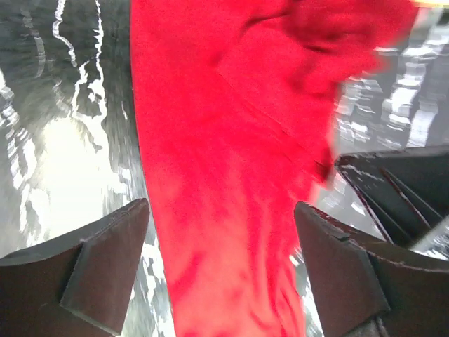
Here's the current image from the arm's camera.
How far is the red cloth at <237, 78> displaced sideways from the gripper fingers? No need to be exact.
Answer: Looks like 0.01 m right.
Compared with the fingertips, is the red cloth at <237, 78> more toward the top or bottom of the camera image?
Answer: The red cloth at <237, 78> is closer to the top edge than the fingertips.
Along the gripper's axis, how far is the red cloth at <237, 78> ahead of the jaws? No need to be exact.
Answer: It's 0.13 m.
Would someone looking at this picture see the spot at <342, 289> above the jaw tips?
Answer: No.
